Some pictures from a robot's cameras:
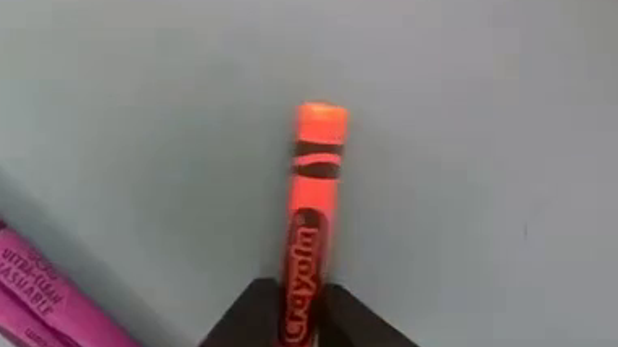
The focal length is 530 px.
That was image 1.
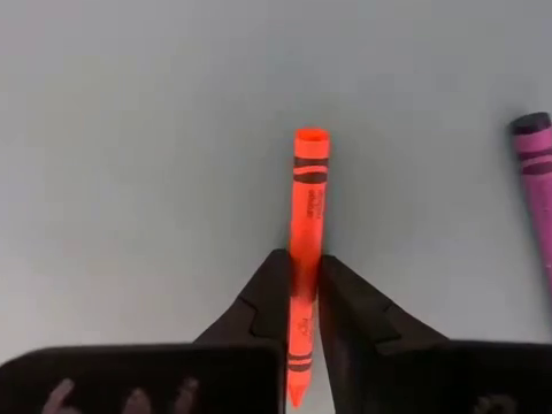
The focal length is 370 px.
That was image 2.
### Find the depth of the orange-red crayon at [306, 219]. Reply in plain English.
From where the picture was taken, the orange-red crayon at [306, 219] is about 9.7 cm away.

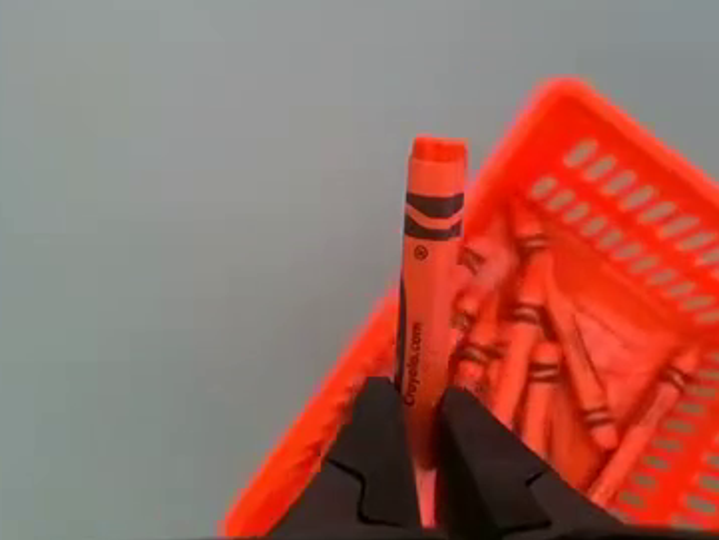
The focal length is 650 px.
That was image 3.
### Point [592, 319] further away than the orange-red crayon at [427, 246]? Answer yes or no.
Yes.

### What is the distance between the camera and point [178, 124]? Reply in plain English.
Looking through the camera, point [178, 124] is about 22.4 cm away.

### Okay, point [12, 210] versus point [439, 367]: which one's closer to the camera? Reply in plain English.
Out of point [12, 210] and point [439, 367], closest to the camera is point [439, 367].

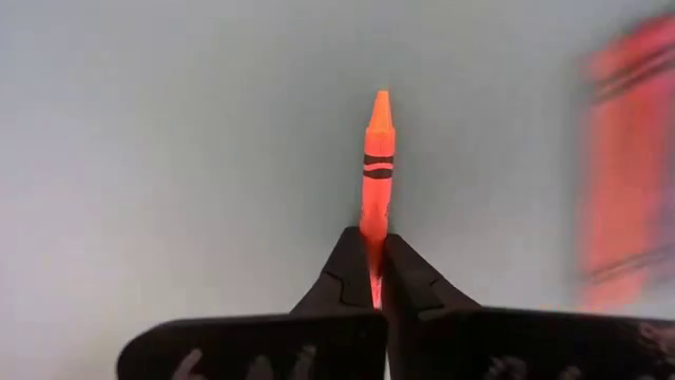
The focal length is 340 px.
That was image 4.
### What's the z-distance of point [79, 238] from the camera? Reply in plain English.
Looking through the camera, point [79, 238] is about 11.7 cm away.

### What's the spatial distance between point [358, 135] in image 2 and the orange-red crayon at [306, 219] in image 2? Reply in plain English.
The distance of point [358, 135] in image 2 from the orange-red crayon at [306, 219] in image 2 is about 2.6 cm.

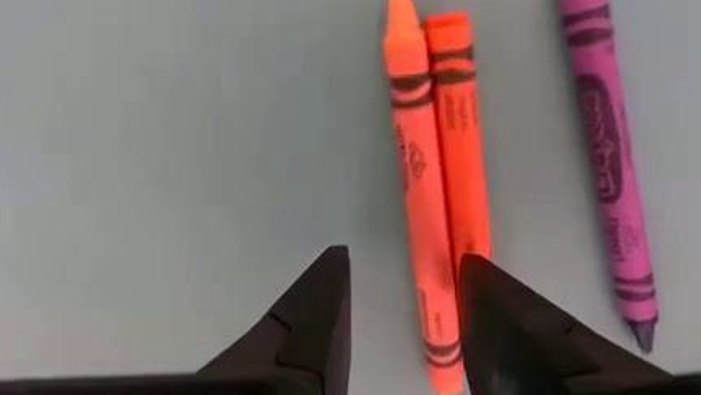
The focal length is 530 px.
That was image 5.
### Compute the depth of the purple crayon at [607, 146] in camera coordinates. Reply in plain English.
In camera coordinates, the purple crayon at [607, 146] has a depth of 10.4 cm.

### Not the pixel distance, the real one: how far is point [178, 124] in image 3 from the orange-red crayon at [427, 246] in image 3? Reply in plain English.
From point [178, 124] in image 3 to the orange-red crayon at [427, 246] in image 3 it is 15.7 cm.

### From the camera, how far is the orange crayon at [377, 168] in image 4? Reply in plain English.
The range from the camera to the orange crayon at [377, 168] in image 4 is 10.0 cm.

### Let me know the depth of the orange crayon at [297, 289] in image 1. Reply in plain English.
The estimated depth of the orange crayon at [297, 289] in image 1 from the camera is 10.1 cm.

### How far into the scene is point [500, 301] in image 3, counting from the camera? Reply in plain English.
The z-distance from the camera to point [500, 301] in image 3 is 21.9 cm.

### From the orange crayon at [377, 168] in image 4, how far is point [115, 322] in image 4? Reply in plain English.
The orange crayon at [377, 168] in image 4 and point [115, 322] in image 4 are 11.9 cm apart.

